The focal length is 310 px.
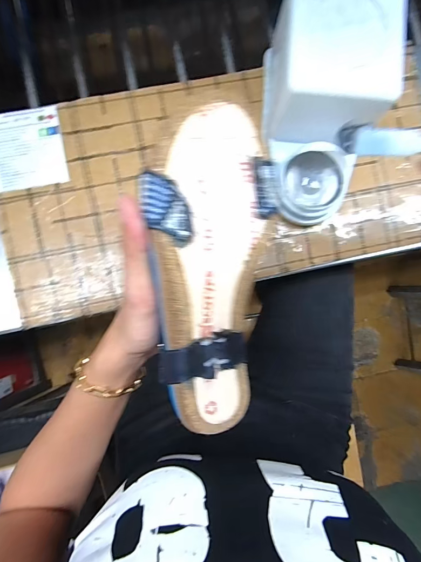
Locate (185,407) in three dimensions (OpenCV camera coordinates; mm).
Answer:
(-17, 89, 212)

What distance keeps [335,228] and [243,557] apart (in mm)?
308

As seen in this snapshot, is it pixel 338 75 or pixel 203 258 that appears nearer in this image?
pixel 203 258

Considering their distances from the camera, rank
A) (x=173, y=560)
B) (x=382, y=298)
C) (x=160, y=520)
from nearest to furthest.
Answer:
(x=173, y=560)
(x=160, y=520)
(x=382, y=298)

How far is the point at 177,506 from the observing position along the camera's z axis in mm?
192

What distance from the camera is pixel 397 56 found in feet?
0.852

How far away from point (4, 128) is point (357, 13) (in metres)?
0.361

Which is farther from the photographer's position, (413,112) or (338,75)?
(413,112)

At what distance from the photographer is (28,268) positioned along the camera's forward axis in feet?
1.118

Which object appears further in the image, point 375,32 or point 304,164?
point 304,164

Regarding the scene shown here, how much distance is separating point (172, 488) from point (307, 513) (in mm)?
92

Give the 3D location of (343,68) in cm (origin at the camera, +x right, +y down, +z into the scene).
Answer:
(11.2, -17.8, 26.7)

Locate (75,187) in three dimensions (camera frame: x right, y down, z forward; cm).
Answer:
(-14.7, -10.1, 34.9)

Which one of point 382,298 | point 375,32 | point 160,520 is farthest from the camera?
point 382,298

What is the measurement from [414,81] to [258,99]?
0.596 feet

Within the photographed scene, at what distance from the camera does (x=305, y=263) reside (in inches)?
13.67

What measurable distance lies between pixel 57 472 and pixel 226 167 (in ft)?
0.953

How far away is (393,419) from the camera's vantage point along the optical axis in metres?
1.121

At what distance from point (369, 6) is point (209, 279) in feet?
0.879

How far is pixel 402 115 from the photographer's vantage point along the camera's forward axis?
36.1cm

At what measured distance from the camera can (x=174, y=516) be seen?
7.32 inches

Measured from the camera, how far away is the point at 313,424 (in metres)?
0.409

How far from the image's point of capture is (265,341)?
500 millimetres
